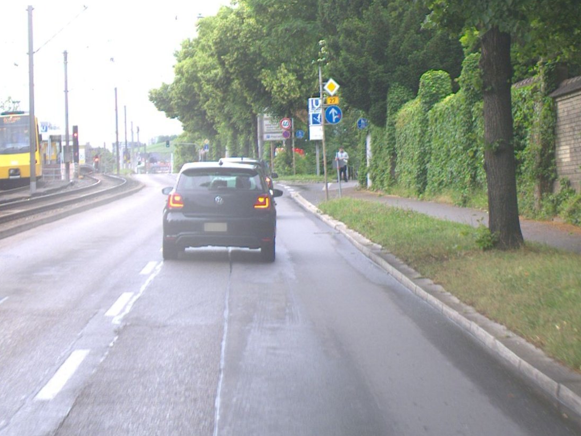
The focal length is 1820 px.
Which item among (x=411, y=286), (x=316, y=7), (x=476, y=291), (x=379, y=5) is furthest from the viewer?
(x=316, y=7)

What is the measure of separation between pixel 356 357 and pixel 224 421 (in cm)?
317

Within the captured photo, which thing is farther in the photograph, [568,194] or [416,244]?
[568,194]

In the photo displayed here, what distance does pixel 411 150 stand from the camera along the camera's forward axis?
6029 cm

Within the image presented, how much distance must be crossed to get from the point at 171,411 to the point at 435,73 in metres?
42.1

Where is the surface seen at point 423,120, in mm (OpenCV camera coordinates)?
(4121, -2993, 56524)

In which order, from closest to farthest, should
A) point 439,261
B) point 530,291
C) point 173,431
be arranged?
point 173,431 → point 530,291 → point 439,261

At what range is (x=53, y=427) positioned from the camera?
32.7 ft

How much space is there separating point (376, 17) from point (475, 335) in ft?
154

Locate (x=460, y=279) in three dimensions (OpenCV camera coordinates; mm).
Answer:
(1827, 654, 19668)

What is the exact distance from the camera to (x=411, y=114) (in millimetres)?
59539

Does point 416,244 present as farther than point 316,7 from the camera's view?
No

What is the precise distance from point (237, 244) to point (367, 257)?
193 cm

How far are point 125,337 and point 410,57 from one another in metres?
46.6

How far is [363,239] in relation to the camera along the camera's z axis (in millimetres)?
30424

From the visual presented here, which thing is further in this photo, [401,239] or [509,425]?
[401,239]

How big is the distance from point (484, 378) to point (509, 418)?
1879 millimetres

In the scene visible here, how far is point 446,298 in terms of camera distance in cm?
1872

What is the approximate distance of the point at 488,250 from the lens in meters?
21.9

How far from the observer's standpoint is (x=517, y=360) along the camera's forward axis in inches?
527

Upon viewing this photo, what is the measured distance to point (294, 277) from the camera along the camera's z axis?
21475 millimetres

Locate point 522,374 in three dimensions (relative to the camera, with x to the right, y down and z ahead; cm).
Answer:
(159, 107, 1265)

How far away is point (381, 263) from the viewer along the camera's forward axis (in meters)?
24.4
